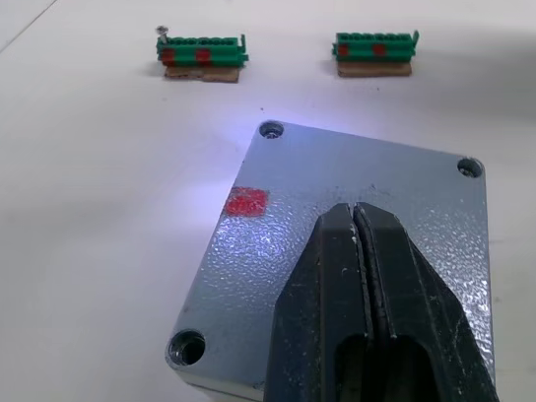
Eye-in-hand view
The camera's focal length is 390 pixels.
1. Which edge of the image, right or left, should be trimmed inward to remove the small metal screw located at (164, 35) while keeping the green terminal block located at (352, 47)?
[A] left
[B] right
[A] left
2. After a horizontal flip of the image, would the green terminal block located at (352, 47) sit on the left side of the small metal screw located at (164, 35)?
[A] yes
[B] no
[A] yes
